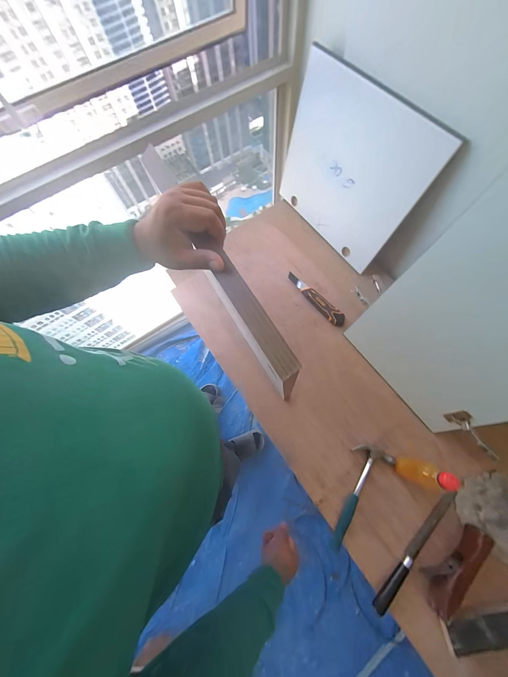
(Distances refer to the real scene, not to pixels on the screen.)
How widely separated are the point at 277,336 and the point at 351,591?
1281 millimetres

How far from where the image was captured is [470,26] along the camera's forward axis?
0.645 meters

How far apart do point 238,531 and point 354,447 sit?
32.06 inches

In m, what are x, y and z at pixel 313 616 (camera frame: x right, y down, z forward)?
(0.237, 1.096, 0.949)

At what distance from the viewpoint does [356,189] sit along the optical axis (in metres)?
0.687

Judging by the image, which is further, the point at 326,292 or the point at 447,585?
the point at 326,292

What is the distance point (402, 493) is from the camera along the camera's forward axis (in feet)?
1.975

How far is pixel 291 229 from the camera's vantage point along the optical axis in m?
0.869

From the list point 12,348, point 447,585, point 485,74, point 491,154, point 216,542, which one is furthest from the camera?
point 216,542

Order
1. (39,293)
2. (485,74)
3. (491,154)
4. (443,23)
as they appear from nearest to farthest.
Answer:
(39,293) → (443,23) → (485,74) → (491,154)

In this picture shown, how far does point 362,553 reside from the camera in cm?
55.5

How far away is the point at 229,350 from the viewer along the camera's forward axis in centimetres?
73.3

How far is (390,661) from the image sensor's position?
3.022ft

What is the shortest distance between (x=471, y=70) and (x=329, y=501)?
1.310 metres

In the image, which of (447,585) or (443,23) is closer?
(447,585)

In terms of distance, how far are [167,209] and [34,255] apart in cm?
17.8

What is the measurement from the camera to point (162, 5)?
678 millimetres

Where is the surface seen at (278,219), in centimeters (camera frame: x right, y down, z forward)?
(9.0, -43.4, 88.1)

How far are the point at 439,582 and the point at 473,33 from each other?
4.512ft

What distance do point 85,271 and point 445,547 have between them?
0.884 m

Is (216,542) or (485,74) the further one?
(216,542)

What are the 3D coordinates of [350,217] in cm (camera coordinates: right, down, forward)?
(30.1, -37.8, 75.0)

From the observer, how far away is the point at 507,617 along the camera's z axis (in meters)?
0.496
